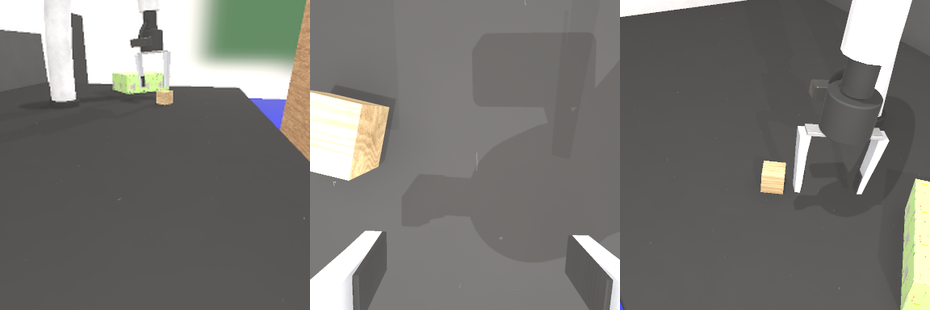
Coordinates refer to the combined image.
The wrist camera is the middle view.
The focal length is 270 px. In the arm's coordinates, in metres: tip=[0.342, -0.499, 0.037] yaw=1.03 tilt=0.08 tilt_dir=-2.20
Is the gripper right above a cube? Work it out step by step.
Cube: pixel (330, 133)
Spot straight below the gripper: (478, 221)
Gap right in the picture ≈ -0.074 m
Gap up in the picture ≈ 0.057 m
Picture right, in the arm's axes = (cos(yaw), sin(yaw)) = (cos(1.03), sin(1.03)) = (0.515, 0.857)
Picture up, in the arm's axes = (-sin(yaw), cos(yaw)) = (-0.857, 0.515)
Move = gap right · picture right + gap up · picture up = -0.074 · (0.515, 0.857) + 0.057 · (-0.857, 0.515) = (-0.087, -0.034) m
Target = tip + move = (0.342, -0.499) + (-0.087, -0.034) = (0.255, -0.533) m
Distance to move = √((-0.087)² + (-0.034)²) = 0.093 m
Lined up (within 0.02 m)? 0.093 ≥ 0.02, so no
